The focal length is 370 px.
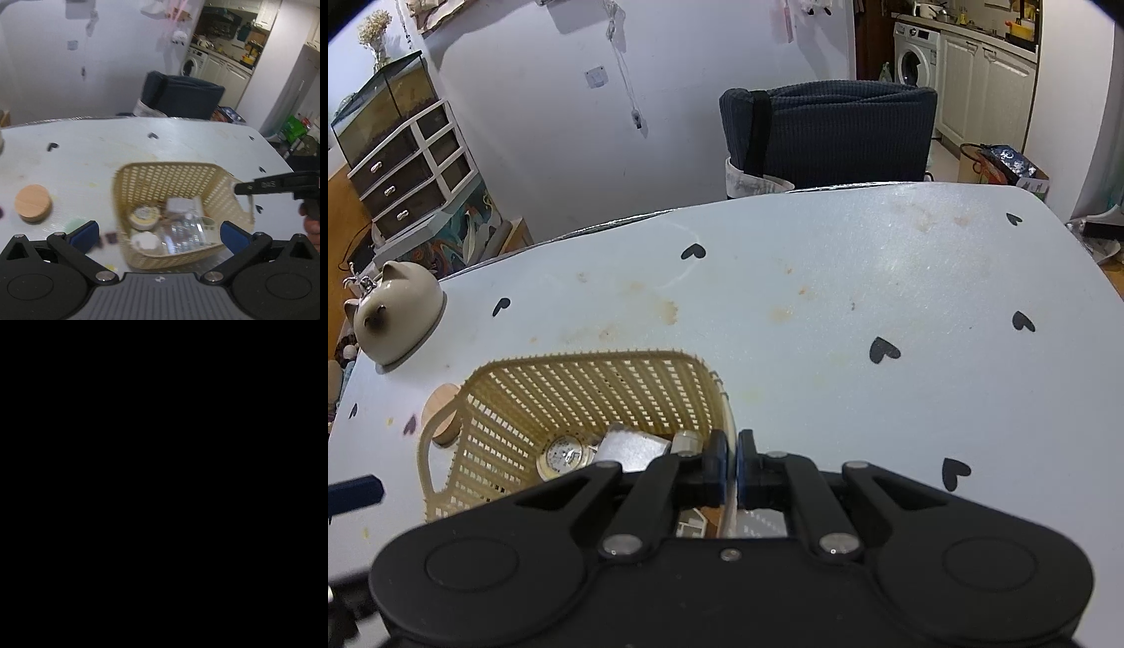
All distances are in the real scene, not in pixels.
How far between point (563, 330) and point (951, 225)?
17.82 inches

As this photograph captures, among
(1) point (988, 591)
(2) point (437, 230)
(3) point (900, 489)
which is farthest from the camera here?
(2) point (437, 230)

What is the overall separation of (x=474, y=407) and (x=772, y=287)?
0.898 ft

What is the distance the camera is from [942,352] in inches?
10.89

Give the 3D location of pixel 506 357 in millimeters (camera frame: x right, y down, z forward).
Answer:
(-248, 12, 348)

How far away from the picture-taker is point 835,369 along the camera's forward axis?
28.5 centimetres

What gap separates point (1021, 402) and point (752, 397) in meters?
0.227

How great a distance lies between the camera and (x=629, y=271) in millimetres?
393

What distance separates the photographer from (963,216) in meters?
0.376

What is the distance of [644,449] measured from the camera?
215mm

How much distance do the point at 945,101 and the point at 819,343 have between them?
2.419 metres

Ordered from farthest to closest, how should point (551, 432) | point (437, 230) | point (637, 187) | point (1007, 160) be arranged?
point (1007, 160), point (637, 187), point (437, 230), point (551, 432)

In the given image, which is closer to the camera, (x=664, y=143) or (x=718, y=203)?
(x=718, y=203)

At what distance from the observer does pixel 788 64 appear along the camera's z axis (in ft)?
2.449

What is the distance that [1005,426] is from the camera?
0.228 m

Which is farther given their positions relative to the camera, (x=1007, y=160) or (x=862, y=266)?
(x=1007, y=160)

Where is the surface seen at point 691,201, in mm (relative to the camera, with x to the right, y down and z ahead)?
(-129, -441, 1067)

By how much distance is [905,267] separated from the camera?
13.32 inches

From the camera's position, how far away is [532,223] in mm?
1058

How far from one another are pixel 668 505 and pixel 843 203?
16.75 inches

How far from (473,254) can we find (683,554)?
1136 millimetres

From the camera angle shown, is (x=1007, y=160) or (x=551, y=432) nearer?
(x=551, y=432)

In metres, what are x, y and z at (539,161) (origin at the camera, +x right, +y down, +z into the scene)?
(-0.577, -0.550, 0.894)
